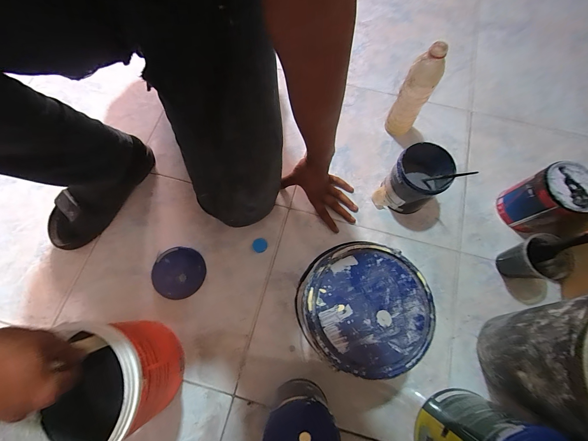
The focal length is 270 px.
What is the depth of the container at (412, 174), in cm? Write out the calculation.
Endpoints: (440, 146), (397, 213)
Real size ≈ 17.2 cm
Size in pixels = sqrt((440 - 397)^2 + (213 - 146)^2) = 80 px
Depth = focal length * real size / size in pixels = 270 * 17.2 / 80 = 58.0 cm
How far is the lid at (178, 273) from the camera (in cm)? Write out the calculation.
Endpoints: (151, 273), (206, 273)
Real size ≈ 12.0 cm
Size in pixels = 206 - 151 = 55 px
Depth = focal length * real size / size in pixels = 270 * 12.0 / 55 = 58.9 cm
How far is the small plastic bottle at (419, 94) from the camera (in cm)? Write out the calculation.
Endpoints: (444, 42), (388, 134)
Real size ≈ 23.6 cm
Size in pixels = sqrt((444 - 388)^2 + (134 - 42)^2) = 108 px
Depth = focal length * real size / size in pixels = 270 * 23.6 / 108 = 59.0 cm
